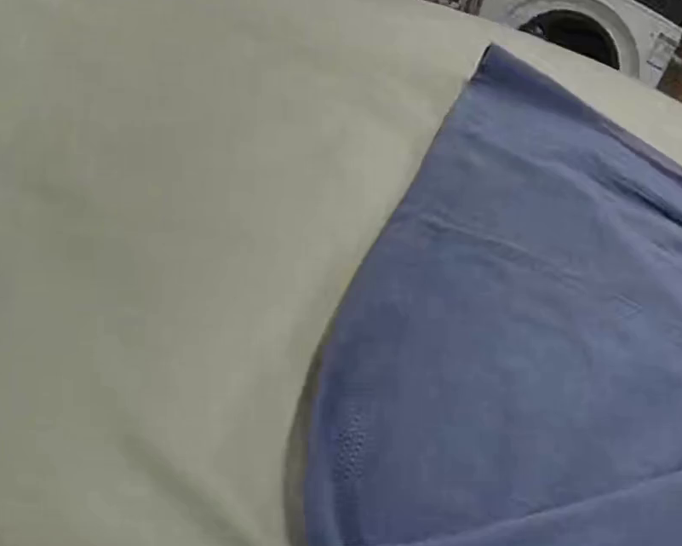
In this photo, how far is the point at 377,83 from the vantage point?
31.0cm

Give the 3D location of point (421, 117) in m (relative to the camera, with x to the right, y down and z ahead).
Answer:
(0.048, -0.095, 0.285)

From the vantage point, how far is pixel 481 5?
1248 mm

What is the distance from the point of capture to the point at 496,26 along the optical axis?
869mm

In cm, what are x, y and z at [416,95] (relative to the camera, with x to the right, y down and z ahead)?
(4.9, -11.8, 30.9)

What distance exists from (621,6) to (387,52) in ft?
4.038

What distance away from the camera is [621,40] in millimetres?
1208

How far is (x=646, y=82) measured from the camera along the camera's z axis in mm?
1267

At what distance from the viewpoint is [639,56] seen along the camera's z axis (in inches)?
48.08

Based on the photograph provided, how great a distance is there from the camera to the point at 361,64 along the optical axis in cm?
33.7

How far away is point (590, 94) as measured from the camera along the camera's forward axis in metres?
0.533

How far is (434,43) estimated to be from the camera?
479 millimetres

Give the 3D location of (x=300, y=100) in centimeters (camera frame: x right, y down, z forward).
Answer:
(-2.2, -9.7, 26.3)
